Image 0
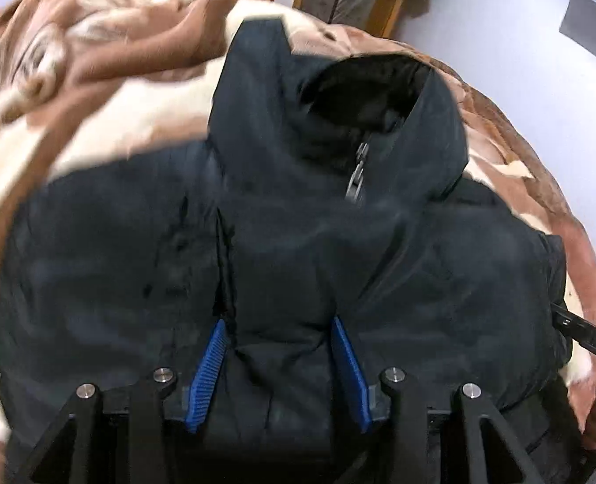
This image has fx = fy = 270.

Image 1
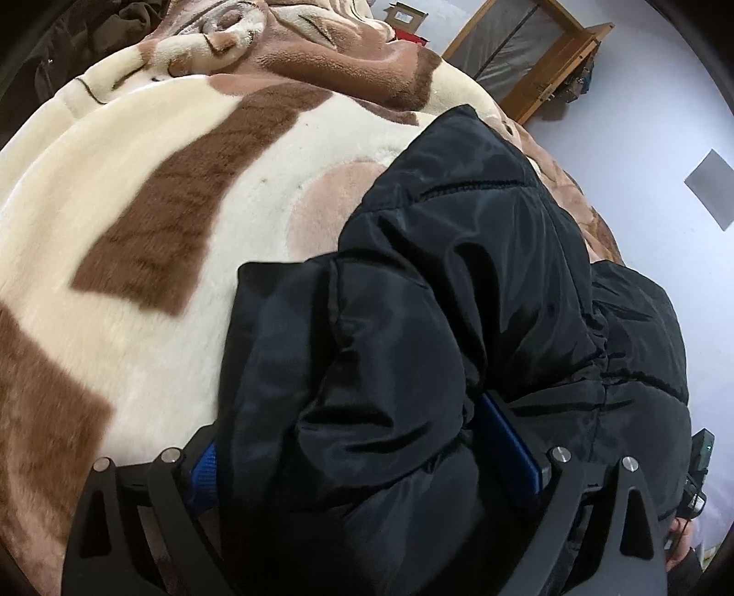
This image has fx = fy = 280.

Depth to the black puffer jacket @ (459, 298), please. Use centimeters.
9.6 centimetres

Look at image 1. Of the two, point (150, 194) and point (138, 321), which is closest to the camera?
Point (138, 321)

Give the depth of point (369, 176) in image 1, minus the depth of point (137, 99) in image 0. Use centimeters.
-5.1 centimetres

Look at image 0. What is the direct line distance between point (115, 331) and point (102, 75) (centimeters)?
42.7 centimetres

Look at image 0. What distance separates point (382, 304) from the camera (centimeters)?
12.5 centimetres

